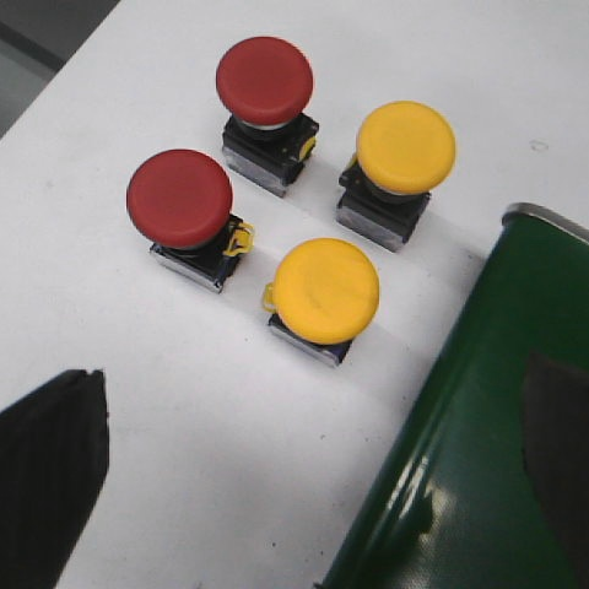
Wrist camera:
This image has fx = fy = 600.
Distance of the yellow button at <406, 140> from the lens? Answer in centimetres.

about 22.9 centimetres

Looking at the yellow button at <406, 140>, how wide is it? Answer in centimetres.

about 3.7 centimetres

